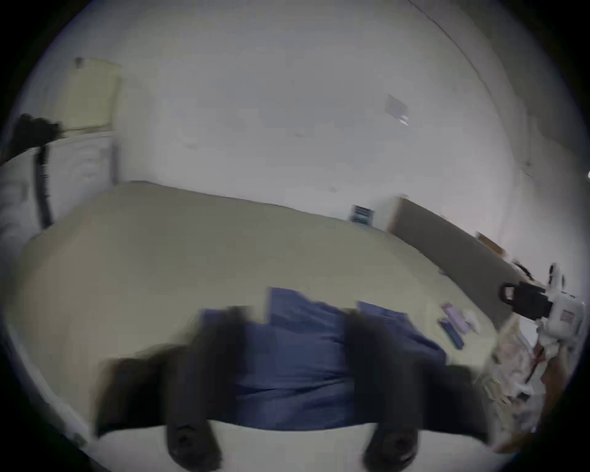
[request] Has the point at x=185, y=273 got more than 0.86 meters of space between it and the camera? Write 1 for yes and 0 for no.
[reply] 0
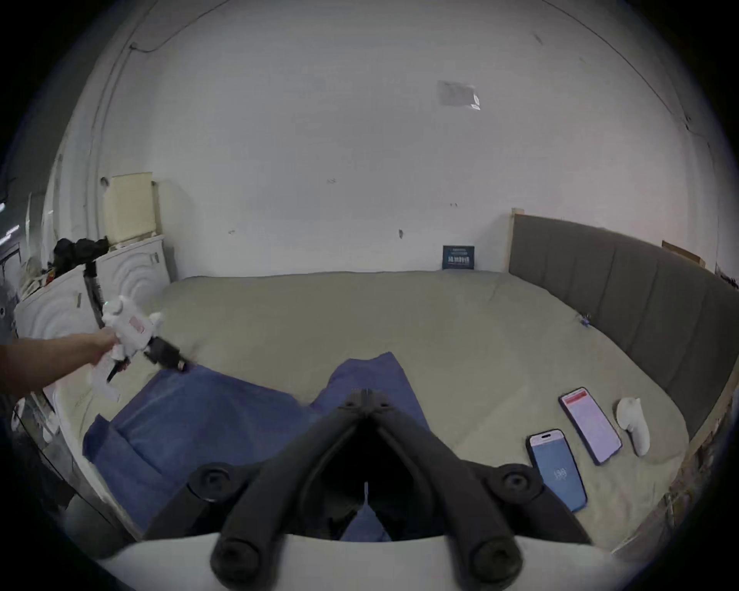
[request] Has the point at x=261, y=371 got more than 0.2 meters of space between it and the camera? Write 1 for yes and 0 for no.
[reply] 1
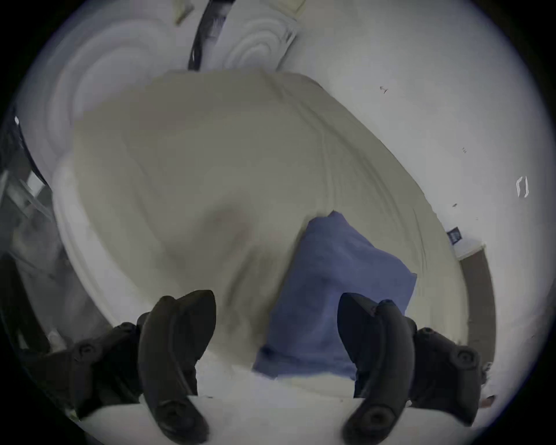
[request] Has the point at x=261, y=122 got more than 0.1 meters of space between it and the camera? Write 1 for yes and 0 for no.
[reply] 1
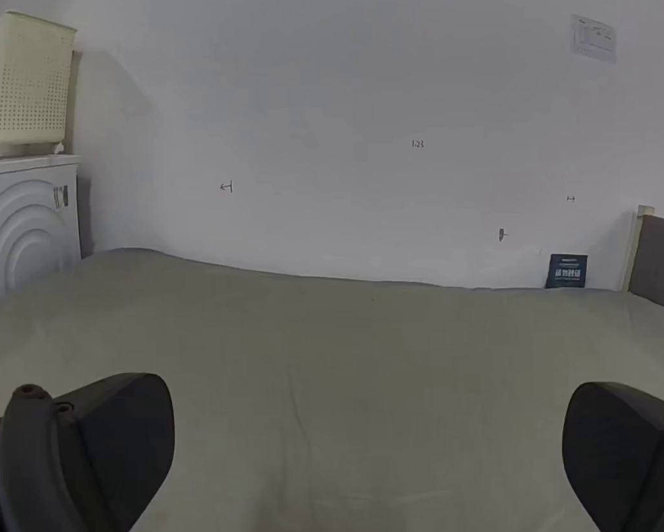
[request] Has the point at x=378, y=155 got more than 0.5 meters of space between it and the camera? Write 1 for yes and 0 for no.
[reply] 1
